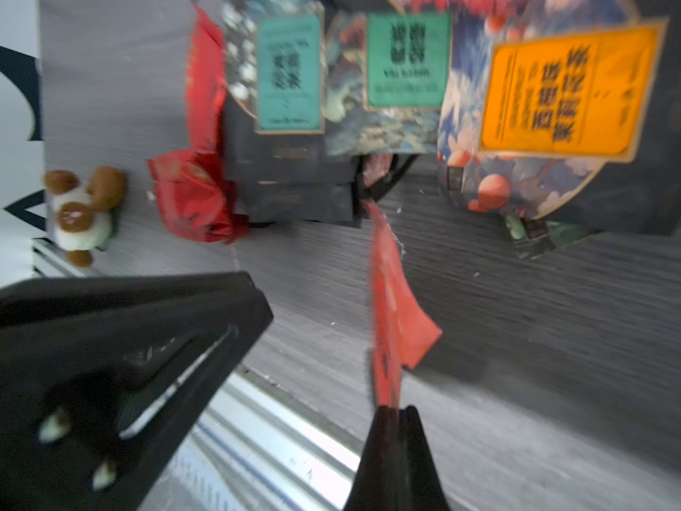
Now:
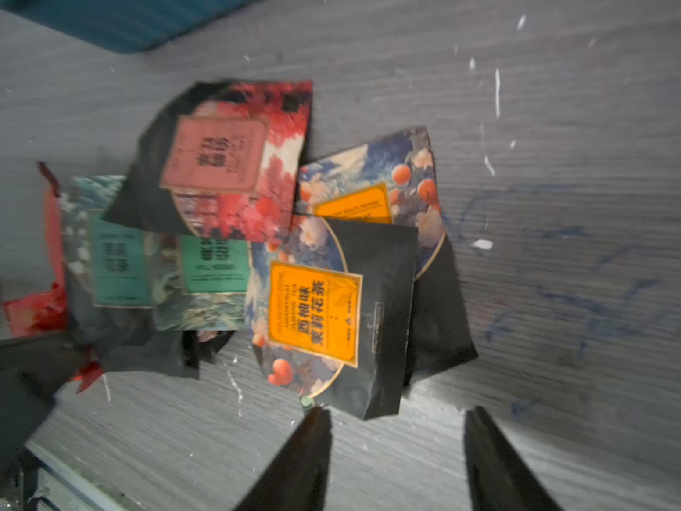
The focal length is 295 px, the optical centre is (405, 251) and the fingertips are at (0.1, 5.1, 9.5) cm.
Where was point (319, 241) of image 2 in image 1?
out of view
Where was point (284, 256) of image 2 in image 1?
[518, 33]
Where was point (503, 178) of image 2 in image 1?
out of view
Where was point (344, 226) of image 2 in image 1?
out of view
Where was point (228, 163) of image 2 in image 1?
out of view
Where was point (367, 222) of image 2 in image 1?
out of view
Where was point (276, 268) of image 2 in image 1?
[502, 51]
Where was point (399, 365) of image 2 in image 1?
out of view
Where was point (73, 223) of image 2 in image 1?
[237, 38]
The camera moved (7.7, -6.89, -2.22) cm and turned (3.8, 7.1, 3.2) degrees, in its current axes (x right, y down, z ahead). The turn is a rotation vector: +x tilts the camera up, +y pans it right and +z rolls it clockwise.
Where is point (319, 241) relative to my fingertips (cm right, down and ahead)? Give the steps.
In image 1: out of view, so can't triangulate
Estimated depth ≈ 13.0 cm
Right of the camera = (x − centre x) × depth / focal length = (319 − 405) × 13.0 / 295 = -3.8 cm
Down from the camera = (y − centre y) × depth / focal length = (241 − 251) × 13.0 / 295 = -0.4 cm
Offset = (right, down, depth) − fingertips = (-3.8, -0.4, 13.0) − (0.1, 5.1, 9.5) = (-3.9, -5.5, 3.5) cm
Would the fingertips close on that exact spot? no
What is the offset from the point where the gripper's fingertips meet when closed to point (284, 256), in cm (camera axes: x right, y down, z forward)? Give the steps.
In image 1: (518, 33)
Lens distortion: small
Corrected for the turn = (518, 33) rotated by (-3.8, -7.1, -3.2) degrees = (463, 64)
Shift in y = 64 − 256 = -192 px
Pixels from centre = 64 − 251 = -187 px
Depth = (focal length × move down − pixels from centre × move ahead) / shift = (295 × (-6.89) − (-187) × (-2.22)) / (-192) = (-2032.55 − 415.14) / (-192) = -2447.69 / (-192) = 12.7 cm
Right of the camera = (x − centre x) × depth / focal length = (284 − 405) × 12.7 / 295 = -5.2 cm
Down from the camera = (y − centre y) × depth / focal length = (256 − 251) × 12.7 / 295 = 0.2 cm
Offset = (right, down, depth) − fingertips = (-5.2, 0.2, 12.7) − (0.1, 5.1, 9.5) = (-5.3, -4.9, 3.2) cm
Would the fingertips close on that exact spot? no
